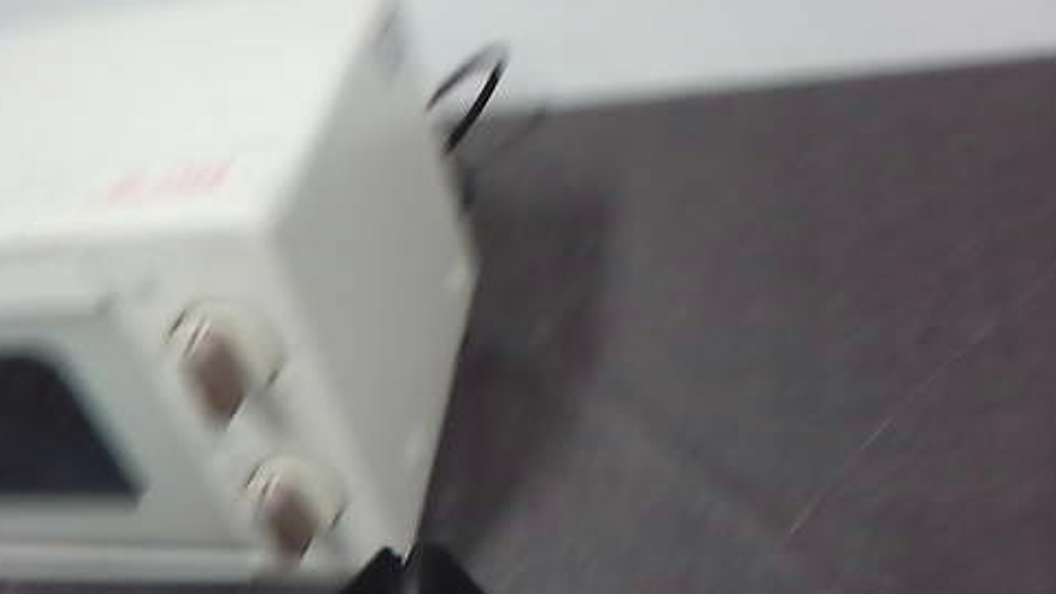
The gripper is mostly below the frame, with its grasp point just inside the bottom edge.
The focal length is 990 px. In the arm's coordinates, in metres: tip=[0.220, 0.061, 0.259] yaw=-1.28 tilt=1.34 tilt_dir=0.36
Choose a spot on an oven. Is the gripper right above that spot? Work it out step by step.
Oven: at (104, 301)
Going straight down, the gripper lands: below the picture
Offset right in the picture ≈ -0.116 m
Offset up in the picture ≈ 0.186 m
Picture right, in the arm's axes = (cos(yaw), sin(yaw)) = (cos(-1.28), sin(-1.28)) = (0.287, -0.958)
Picture up, in the arm's axes = (-sin(yaw), cos(yaw)) = (0.958, 0.287)
Move = offset right · picture right + offset up · picture up = -0.116 · (0.287, -0.958) + 0.186 · (0.958, 0.287) = (0.145, 0.165) m
Target = tip + move = (0.220, 0.061) + (0.145, 0.165) = (0.365, 0.226) m
Length of the move = √(0.145² + 0.165²) = 0.220 m
Lined up (within 0.02 m)? 0.220 ≥ 0.02, so no
